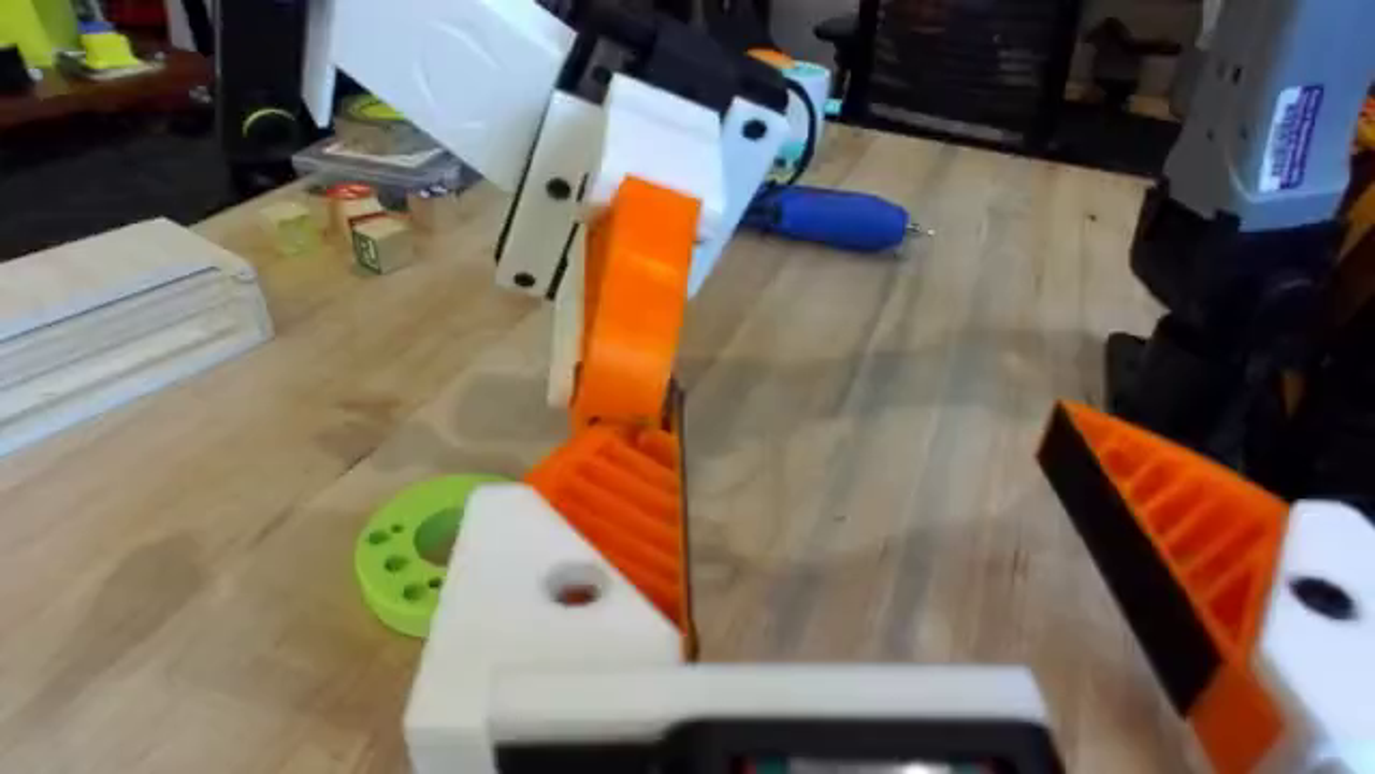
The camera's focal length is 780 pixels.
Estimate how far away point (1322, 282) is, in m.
0.375
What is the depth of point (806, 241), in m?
0.676
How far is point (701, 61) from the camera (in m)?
0.218
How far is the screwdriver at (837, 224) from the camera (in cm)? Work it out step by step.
Actual size ≈ 4.3 cm
Edges: (835, 245), (842, 192)
Size in pixels = √((842 - 835)² + (245 - 192)²) = 53 px
Distance from the camera = focal length × actual size / size in pixels = 780 × 4.3 / 53 = 63.3 cm
